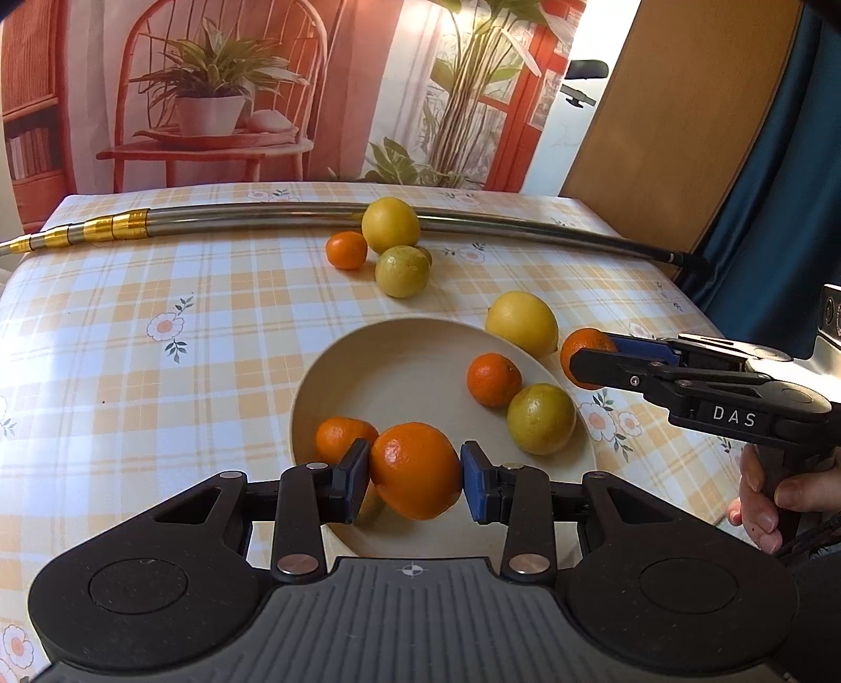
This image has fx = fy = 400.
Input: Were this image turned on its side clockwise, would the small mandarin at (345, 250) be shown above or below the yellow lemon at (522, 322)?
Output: above
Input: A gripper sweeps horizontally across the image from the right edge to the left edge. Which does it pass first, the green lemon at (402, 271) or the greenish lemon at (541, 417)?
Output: the greenish lemon
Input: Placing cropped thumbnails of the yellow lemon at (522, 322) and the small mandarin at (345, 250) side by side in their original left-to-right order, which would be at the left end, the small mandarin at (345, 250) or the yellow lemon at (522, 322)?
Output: the small mandarin
